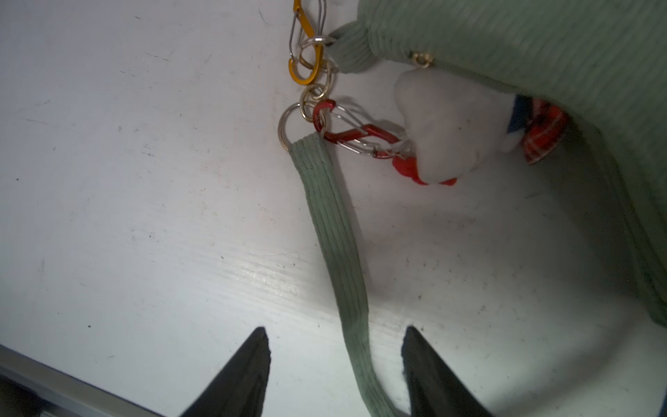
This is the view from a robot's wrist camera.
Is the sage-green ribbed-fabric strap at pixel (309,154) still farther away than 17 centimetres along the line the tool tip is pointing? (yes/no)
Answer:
No
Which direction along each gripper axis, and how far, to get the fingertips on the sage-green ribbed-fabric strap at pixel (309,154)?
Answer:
Left by 1.6 centimetres, up by 5.2 centimetres, forward by 7.1 centimetres
